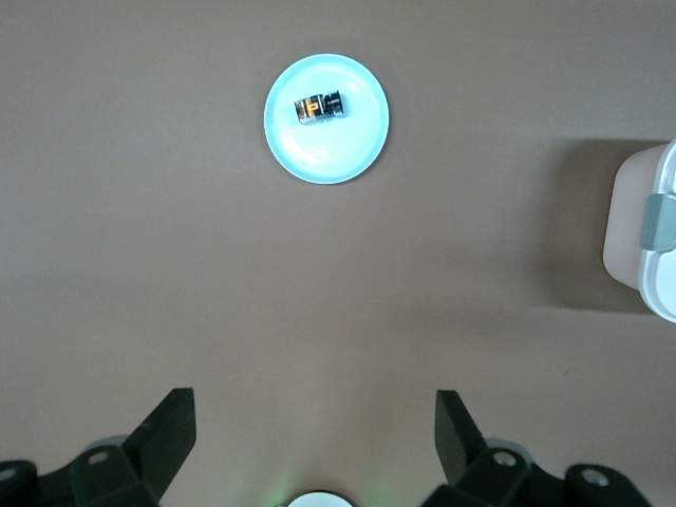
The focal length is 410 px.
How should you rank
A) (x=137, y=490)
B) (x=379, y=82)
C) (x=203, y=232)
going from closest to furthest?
1. (x=137, y=490)
2. (x=379, y=82)
3. (x=203, y=232)

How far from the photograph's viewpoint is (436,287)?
0.65 meters

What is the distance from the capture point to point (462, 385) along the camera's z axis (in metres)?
0.67

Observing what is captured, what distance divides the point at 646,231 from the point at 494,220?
0.20 meters

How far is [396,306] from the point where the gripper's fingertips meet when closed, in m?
0.50

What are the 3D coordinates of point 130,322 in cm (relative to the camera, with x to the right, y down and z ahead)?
(-36.1, 11.1, 69.8)

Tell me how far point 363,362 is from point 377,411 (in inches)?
3.54

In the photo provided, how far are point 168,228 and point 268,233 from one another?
0.17 meters

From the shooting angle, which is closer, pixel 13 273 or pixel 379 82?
pixel 379 82

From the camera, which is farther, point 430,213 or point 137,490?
point 430,213

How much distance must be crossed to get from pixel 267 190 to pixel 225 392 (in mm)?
354

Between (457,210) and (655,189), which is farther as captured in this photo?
(457,210)

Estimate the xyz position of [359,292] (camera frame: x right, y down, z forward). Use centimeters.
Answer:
(2.9, 5.4, 65.8)

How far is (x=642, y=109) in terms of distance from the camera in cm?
58.2

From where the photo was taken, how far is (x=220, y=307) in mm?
681

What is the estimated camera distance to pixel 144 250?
675mm

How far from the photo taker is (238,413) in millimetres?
711

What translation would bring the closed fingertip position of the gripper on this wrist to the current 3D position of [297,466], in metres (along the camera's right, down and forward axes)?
(-0.067, 0.306, 0.555)

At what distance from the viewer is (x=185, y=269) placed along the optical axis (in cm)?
67.4

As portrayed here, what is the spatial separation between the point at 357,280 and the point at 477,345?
22.1 cm

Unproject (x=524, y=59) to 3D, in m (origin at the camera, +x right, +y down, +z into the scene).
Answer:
(0.263, -0.285, 0.583)

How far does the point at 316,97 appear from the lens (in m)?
0.58

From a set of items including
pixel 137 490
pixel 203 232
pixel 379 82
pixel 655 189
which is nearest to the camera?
pixel 137 490

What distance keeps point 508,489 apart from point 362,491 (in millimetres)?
721

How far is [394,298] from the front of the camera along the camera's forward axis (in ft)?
2.15

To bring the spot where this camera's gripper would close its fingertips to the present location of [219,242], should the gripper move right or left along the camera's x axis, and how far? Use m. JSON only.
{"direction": "left", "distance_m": 0.187}

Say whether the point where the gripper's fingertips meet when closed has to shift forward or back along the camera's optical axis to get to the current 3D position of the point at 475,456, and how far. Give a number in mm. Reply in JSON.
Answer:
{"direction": "back", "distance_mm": 52}
